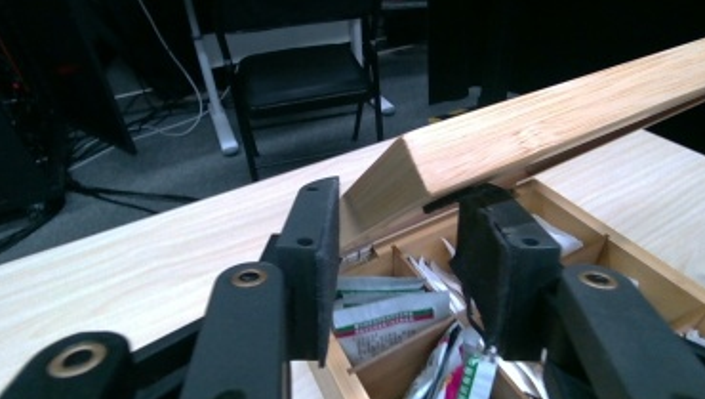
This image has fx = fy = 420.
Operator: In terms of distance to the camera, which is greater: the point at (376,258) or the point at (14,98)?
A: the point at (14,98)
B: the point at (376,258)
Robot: A: the point at (14,98)
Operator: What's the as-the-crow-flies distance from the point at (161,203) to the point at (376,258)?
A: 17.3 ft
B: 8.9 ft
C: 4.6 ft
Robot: C: 4.6 ft
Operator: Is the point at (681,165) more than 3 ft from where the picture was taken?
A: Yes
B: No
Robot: B: No
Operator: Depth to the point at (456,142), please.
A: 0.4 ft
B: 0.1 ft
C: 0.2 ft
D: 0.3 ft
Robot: D: 0.3 ft
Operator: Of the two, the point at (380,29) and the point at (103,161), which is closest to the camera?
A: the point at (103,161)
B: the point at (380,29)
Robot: A: the point at (103,161)
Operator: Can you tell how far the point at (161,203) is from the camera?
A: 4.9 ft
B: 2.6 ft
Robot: A: 4.9 ft
